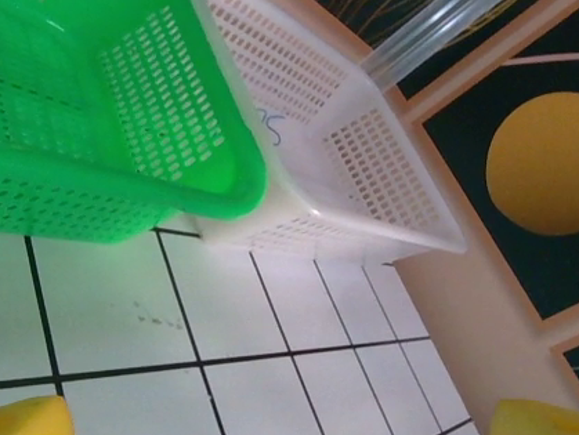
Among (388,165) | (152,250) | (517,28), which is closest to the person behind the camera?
(152,250)

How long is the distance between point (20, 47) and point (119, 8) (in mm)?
78

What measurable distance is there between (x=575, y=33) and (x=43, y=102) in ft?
2.062

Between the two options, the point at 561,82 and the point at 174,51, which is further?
the point at 561,82

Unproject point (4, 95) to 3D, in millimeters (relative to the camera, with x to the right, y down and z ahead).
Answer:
(-176, -75, 332)

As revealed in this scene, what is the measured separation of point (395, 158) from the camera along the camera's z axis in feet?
2.128

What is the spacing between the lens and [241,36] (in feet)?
1.739

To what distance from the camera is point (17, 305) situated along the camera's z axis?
266 mm

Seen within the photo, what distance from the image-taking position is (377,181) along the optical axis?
0.653m

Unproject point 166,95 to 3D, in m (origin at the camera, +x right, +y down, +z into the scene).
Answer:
(-0.085, -0.084, 0.375)

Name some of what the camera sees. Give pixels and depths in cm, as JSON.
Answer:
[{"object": "white basket", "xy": [384, 169], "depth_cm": 65.2}, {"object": "tiles", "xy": [285, 366], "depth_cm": 40.6}, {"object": "green basket", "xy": [39, 169], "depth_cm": 19.5}]

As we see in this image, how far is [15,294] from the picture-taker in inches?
10.60

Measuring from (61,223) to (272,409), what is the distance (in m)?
0.191

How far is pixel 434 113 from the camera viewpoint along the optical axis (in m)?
0.774

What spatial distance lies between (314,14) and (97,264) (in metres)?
0.486

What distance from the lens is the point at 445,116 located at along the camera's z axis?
76.5 cm

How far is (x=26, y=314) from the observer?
0.268m

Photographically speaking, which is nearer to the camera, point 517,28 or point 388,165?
point 388,165
